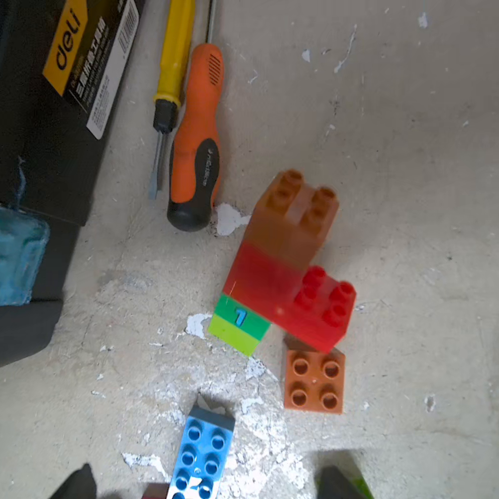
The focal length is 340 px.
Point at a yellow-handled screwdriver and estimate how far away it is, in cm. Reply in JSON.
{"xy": [180, 26], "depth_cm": 22.0}
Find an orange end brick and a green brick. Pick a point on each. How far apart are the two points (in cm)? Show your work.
Orange end brick: at (312, 369), depth ≈ 18.8 cm
Green brick: at (223, 328), depth ≈ 20.5 cm
Gap in the image plane ≈ 5.3 cm
Depth gap = 20.5 - 18.8 = 1.7 cm
Distance = √(gap in the image plane² + depth gap²) = √(5.3² + 1.7²) = 5.6 cm
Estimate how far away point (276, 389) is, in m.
0.229
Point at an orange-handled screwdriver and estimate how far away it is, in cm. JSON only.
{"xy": [196, 160], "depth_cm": 20.3}
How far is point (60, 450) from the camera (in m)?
0.258
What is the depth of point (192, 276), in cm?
23.8
